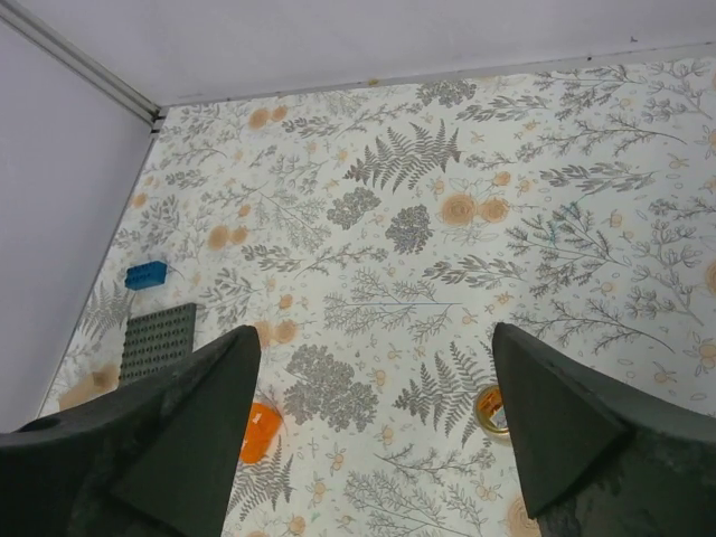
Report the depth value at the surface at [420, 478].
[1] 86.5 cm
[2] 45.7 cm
[2] 45.7 cm
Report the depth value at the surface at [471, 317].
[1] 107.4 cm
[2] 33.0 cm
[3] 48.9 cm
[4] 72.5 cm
[3] 48.9 cm
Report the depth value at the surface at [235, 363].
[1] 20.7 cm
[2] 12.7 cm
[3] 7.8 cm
[2] 12.7 cm
